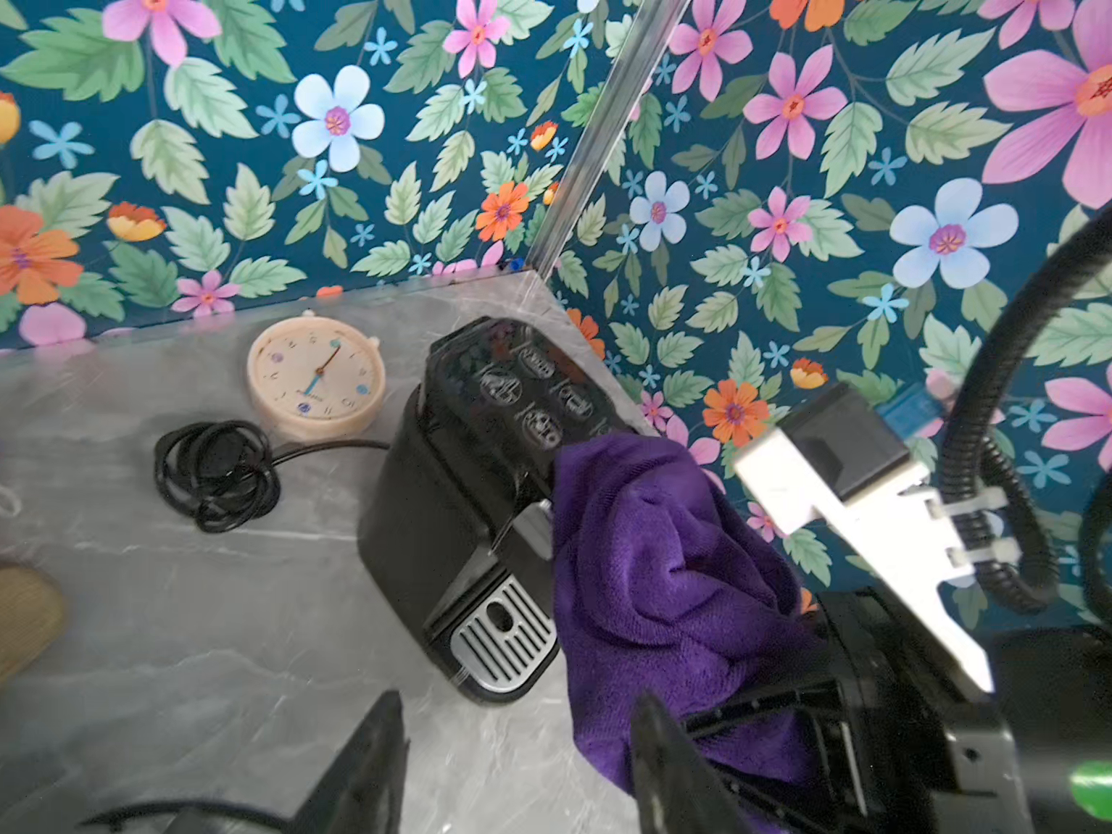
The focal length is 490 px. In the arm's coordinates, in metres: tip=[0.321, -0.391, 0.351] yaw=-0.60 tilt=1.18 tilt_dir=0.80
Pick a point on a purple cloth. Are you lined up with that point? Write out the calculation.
Purple cloth: at (677, 595)
Spot straight below the gripper: (341, 811)
Offset right in the picture ≈ 0.079 m
Offset up in the picture ≈ 0.051 m
Picture right, in the arm's axes = (cos(yaw), sin(yaw)) = (cos(-0.60), sin(-0.60)) = (0.825, -0.565)
Picture up, in the arm's axes = (-sin(yaw), cos(yaw)) = (0.565, 0.825)
Move = offset right × picture right + offset up × picture up = 0.079 × (0.825, -0.565) + 0.051 × (0.565, 0.825) = (0.094, -0.003) m
Target = tip + move = (0.321, -0.391) + (0.094, -0.003) = (0.415, -0.394) m
Length of the move = √(0.094² + (-0.003)²) = 0.094 m
Lined up (within 0.02 m)? 0.094 ≥ 0.02, so no
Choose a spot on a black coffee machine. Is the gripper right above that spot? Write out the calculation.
Black coffee machine: at (455, 523)
Spot straight below the gripper: (341, 811)
Offset right in the picture ≈ 0.019 m
Offset up in the picture ≈ 0.126 m
Picture right, in the arm's axes = (cos(yaw), sin(yaw)) = (cos(-0.60), sin(-0.60)) = (0.825, -0.565)
Picture up, in the arm's axes = (-sin(yaw), cos(yaw)) = (0.565, 0.825)
Move = offset right × picture right + offset up × picture up = 0.019 × (0.825, -0.565) + 0.126 × (0.565, 0.825) = (0.087, 0.093) m
Target = tip + move = (0.321, -0.391) + (0.087, 0.093) = (0.408, -0.298) m
Length of the move = √(0.087² + 0.093²) = 0.127 m
Lined up (within 0.02 m)? 0.127 ≥ 0.02, so no
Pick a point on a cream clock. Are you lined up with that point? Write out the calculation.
Cream clock: at (314, 369)
Spot straight below the gripper: (341, 811)
Offset right in the picture ≈ -0.104 m
Offset up in the picture ≈ 0.326 m
Picture right, in the arm's axes = (cos(yaw), sin(yaw)) = (cos(-0.60), sin(-0.60)) = (0.825, -0.565)
Picture up, in the arm's axes = (-sin(yaw), cos(yaw)) = (0.565, 0.825)
Move = offset right × picture right + offset up × picture up = -0.104 × (0.825, -0.565) + 0.326 × (0.565, 0.825) = (0.098, 0.328) m
Target = tip + move = (0.321, -0.391) + (0.098, 0.328) = (0.419, -0.063) m
Length of the move = √(0.098² + 0.328²) = 0.342 m
Lined up (within 0.02 m)? 0.342 ≥ 0.02, so no
